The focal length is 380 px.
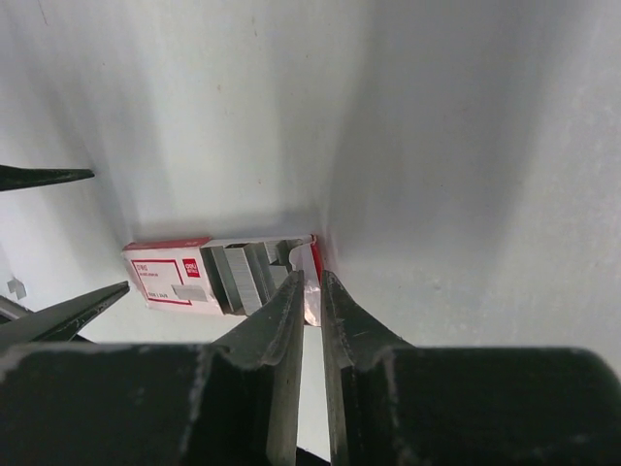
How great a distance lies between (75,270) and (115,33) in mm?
186

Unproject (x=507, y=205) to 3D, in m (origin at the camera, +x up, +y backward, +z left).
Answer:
(0.009, -0.110, -0.056)

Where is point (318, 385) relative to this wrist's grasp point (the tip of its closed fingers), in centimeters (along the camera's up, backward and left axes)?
(-5.7, -3.8, -0.3)

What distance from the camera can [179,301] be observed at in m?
0.20

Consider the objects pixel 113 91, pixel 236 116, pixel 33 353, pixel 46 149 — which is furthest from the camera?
pixel 46 149

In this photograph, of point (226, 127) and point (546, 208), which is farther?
point (226, 127)

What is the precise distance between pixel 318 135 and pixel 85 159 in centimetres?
15.1

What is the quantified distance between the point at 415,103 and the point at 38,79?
20.5cm

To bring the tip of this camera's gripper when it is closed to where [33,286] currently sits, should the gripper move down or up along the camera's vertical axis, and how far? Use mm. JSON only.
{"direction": "down", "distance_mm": 29}

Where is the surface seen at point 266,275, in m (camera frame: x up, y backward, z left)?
(-0.017, -0.165, 0.021)

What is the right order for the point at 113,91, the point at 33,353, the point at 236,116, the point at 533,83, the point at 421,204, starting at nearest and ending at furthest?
1. the point at 33,353
2. the point at 533,83
3. the point at 421,204
4. the point at 236,116
5. the point at 113,91

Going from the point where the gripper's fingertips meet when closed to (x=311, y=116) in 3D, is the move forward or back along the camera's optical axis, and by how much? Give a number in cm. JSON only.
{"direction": "back", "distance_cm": 2.0}

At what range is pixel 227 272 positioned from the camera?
0.17 meters

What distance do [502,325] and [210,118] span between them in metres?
0.13

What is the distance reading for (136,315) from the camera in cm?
25.3

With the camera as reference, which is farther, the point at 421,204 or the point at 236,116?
the point at 236,116

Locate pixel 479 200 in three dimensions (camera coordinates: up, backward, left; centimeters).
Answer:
(1.1, -11.3, -4.9)

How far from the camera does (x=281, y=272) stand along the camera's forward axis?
6.19 inches

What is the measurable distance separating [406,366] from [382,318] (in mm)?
119

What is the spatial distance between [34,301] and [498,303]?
1.310 feet

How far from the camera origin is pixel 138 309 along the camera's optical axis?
9.75 inches

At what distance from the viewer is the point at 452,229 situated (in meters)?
0.12

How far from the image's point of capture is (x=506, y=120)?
0.10 metres

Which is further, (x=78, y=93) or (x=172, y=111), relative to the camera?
(x=78, y=93)

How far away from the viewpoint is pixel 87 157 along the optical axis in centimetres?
20.7

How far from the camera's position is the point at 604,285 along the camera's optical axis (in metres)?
0.10

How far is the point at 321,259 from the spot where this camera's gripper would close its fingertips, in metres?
0.009
